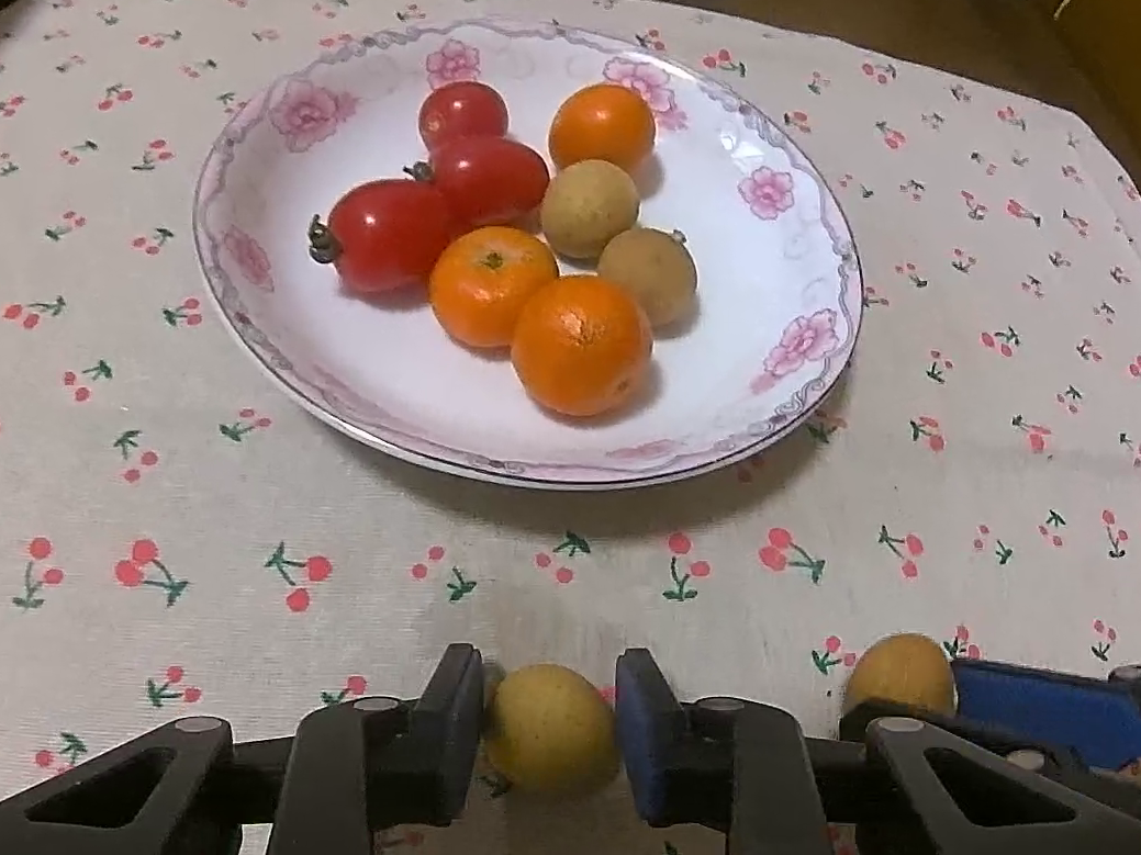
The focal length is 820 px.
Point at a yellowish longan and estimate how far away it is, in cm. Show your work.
Position in the image: (552, 727)
Edges: (551, 663), (551, 797)
Span in pixels = 797 - 663 = 134 px
Actual span ≈ 2.5 cm
Depth = focal length * actual span / span in pixels = 820 * 2.5 / 134 = 15.3 cm
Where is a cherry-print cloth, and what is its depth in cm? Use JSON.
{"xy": [9, 452], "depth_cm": 18.0}
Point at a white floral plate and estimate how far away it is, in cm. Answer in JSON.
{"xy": [789, 353], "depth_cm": 21.3}
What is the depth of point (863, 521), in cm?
21.7
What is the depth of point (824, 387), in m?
0.192
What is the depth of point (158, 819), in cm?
7.0
